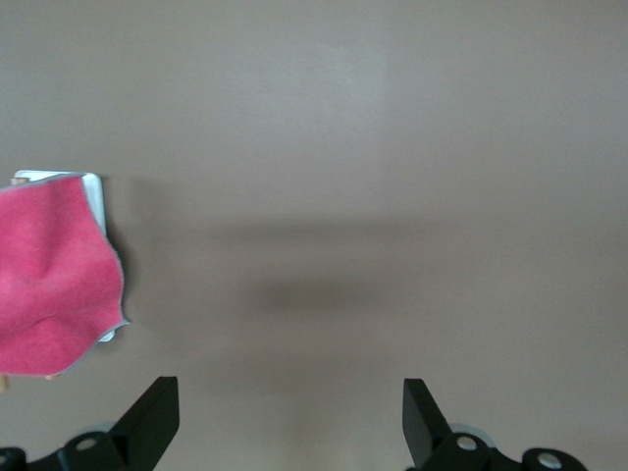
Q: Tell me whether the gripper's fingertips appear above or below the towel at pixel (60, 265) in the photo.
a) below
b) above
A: a
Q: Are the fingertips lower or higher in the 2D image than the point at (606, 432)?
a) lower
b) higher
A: b
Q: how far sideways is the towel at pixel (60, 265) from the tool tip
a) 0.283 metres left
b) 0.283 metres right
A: a
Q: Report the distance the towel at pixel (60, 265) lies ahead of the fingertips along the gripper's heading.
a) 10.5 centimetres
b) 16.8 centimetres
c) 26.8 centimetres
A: c
